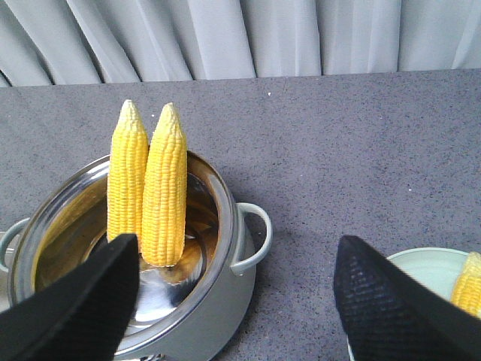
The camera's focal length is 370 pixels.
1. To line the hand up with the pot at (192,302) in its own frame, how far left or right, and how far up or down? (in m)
left 0.039 m / down 0.153 m
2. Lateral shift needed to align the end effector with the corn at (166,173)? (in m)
left 0.075 m
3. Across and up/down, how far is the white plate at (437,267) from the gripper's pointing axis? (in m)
right 0.221 m / down 0.179 m
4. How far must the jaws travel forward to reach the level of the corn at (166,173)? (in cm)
roughly 26.8 cm
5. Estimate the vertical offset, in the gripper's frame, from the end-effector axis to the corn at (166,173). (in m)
down 0.075 m
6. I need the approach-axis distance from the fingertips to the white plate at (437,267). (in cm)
roughly 24.5 cm
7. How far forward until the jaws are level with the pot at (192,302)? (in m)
roughly 0.160 m
